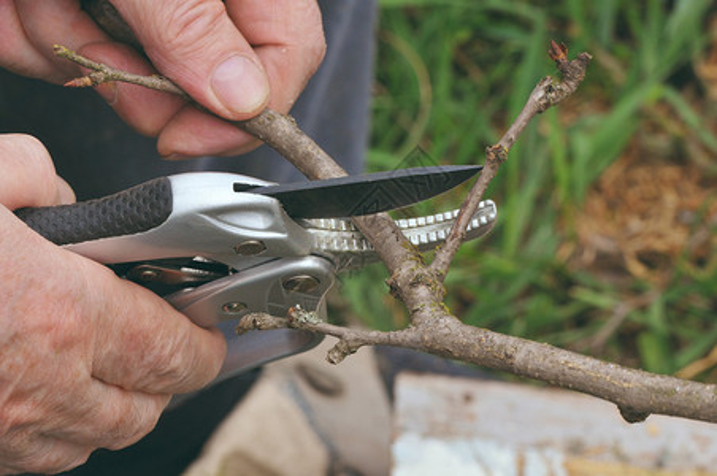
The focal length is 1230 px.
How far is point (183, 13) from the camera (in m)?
0.416
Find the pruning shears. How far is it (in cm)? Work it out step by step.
Pixel: (249, 243)
Edge pixels: (40, 234), (492, 224)
Apparent span = √((492 - 40)² + (234 - 224)²) = 452 px
True span ≈ 14.6 cm
Distance = focal length · true span / apparent span = 1230 · 14.6 / 452 = 39.7 cm
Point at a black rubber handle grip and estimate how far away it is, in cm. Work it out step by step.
Pixel: (103, 214)
Edge pixels: (30, 227), (172, 202)
Apparent span = √((172 - 30)² + (227 - 202)²) = 144 px
True span ≈ 4.6 cm
Distance = focal length · true span / apparent span = 1230 · 4.6 / 144 = 39.3 cm
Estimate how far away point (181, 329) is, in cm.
42.7
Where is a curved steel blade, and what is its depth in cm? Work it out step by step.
Pixel: (365, 191)
Edge pixels: (235, 191), (479, 168)
Apparent span = √((479 - 235)² + (191 - 168)²) = 245 px
True span ≈ 7.7 cm
Distance = focal length · true span / apparent span = 1230 · 7.7 / 245 = 38.7 cm
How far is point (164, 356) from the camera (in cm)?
42.6
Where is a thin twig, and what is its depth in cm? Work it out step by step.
Pixel: (508, 140)
Edge pixels: (432, 267), (581, 53)
Apparent span = √((581 - 432)² + (267 - 53)²) = 261 px
True span ≈ 8.2 cm
Distance = focal length · true span / apparent span = 1230 · 8.2 / 261 = 38.6 cm
